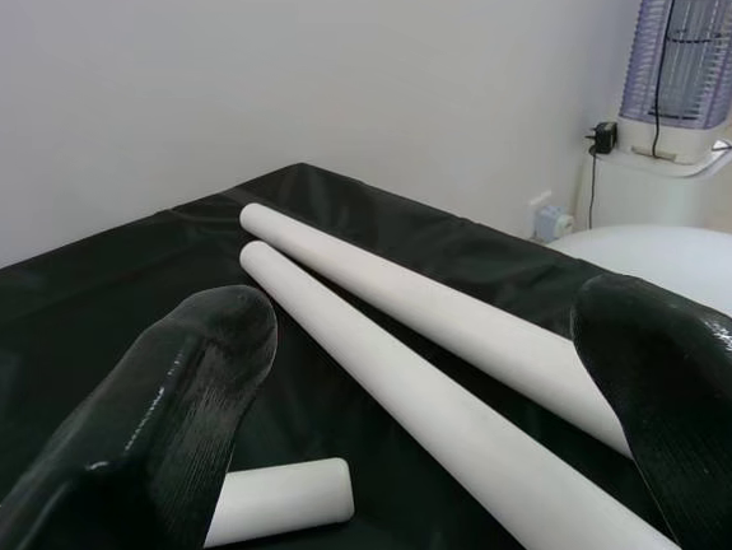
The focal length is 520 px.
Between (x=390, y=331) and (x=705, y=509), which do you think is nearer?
(x=705, y=509)

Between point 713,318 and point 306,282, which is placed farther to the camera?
point 306,282

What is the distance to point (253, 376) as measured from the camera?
0.093 metres

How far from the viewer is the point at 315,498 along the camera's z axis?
19.8 cm

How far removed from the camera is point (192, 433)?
0.219 feet

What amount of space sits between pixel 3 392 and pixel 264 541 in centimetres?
19.1

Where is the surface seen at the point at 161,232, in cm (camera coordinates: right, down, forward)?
(-17.5, -3.7, 44.8)

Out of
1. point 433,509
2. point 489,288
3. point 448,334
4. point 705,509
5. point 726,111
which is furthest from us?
point 726,111

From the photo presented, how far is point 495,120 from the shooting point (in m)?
0.806

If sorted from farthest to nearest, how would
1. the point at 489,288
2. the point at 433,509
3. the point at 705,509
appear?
the point at 489,288 > the point at 433,509 > the point at 705,509

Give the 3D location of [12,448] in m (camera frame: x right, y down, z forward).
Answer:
(-0.175, 0.086, 0.261)

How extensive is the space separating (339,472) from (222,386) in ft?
0.464

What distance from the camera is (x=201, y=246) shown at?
0.424m

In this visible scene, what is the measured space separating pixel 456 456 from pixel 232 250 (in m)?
0.273

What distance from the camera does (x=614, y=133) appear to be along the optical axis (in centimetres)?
99.5

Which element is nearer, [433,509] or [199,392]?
[199,392]

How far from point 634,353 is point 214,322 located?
0.211 ft

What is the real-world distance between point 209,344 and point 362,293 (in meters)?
0.245

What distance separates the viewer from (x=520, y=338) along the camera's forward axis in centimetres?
25.0

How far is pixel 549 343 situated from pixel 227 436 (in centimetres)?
19.5

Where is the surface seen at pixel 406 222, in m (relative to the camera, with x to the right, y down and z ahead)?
(0.034, -0.044, 0.424)

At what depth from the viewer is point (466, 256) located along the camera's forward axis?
37.1cm

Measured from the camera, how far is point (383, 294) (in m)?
0.303
